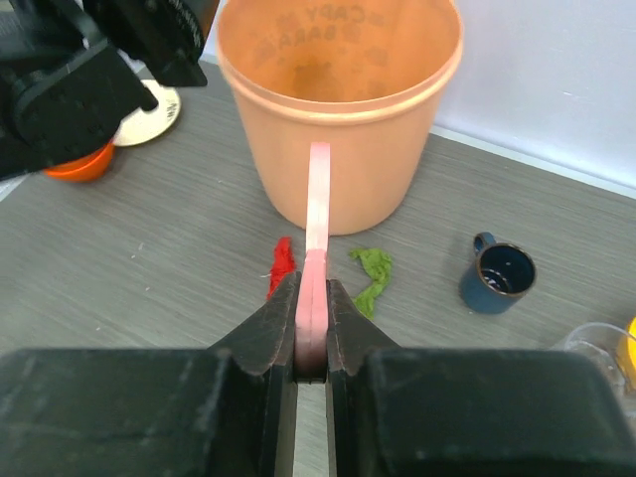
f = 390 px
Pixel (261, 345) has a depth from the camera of 8 cm.
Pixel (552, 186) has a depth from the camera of 56 cm.
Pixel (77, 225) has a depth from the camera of 55 cm.
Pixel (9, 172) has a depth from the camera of 17 cm.
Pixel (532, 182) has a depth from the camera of 57 cm.
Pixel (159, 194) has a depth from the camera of 57 cm.
